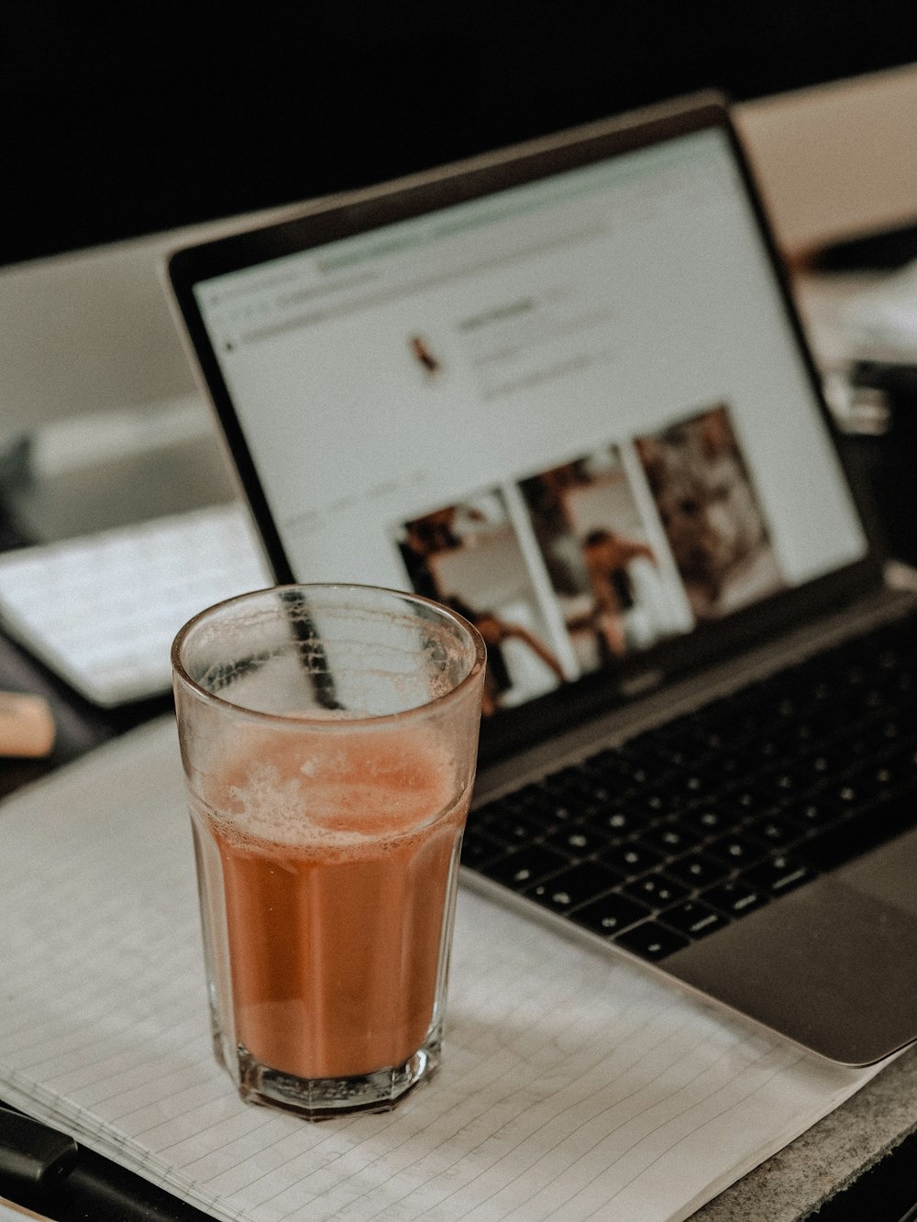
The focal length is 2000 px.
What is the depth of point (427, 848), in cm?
52.1
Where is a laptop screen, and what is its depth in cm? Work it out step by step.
Position in the image: (535, 408)
Edge pixels: (193, 330), (844, 477)
Span in pixels = √((844 − 193)² + (477 − 330)²) = 667 px
Actual span ≈ 23.8 cm
Distance from the camera = focal length × actual span ÷ span in pixels = 2000 × 23.8 ÷ 667 = 71.4 cm
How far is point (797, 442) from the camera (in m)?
0.78
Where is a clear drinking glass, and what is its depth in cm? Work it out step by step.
Position in the image: (326, 831)
Edge pixels: (326, 586), (326, 1114)
Span in pixels = 1114 − 586 = 528 px
Actual span ≈ 14.0 cm
Distance from the camera = focal length × actual span ÷ span in pixels = 2000 × 14.0 ÷ 528 = 53.0 cm
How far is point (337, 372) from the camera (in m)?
0.67
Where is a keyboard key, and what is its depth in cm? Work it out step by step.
Position in the image: (574, 886)
Edge pixels: (532, 898), (619, 874)
Span in pixels = √((619 − 532)² + (898 − 874)²) = 90 px
Actual span ≈ 2.7 cm
Distance from the camera = focal length × actual span ÷ span in pixels = 2000 × 2.7 ÷ 90 = 60.0 cm
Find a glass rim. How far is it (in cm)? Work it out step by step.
Position in the image: (329, 721)
Edge pixels: (171, 657), (486, 655)
Span in pixels = √((486 − 171)² + (657 − 655)²) = 315 px
Actual span ≈ 8.2 cm
Distance from the camera = focal length × actual span ÷ span in pixels = 2000 × 8.2 ÷ 315 = 52.1 cm
